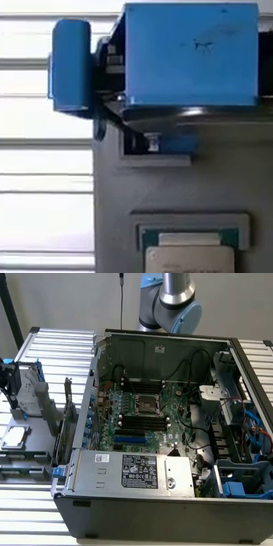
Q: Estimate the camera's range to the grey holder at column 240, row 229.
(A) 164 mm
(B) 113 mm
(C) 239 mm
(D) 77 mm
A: C
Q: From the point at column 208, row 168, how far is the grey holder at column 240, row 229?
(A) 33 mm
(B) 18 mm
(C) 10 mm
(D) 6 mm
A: A
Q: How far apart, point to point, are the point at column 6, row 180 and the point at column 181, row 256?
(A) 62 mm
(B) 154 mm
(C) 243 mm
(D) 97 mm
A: D
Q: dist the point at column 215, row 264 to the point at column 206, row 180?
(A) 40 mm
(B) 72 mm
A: A
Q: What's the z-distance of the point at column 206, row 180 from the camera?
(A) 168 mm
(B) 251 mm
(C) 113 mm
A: B
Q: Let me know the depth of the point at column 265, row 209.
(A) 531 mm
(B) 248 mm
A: B
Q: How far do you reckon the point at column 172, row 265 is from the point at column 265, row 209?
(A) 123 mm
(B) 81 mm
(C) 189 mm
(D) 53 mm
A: D
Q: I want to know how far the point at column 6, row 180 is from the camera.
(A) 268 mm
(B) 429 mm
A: A
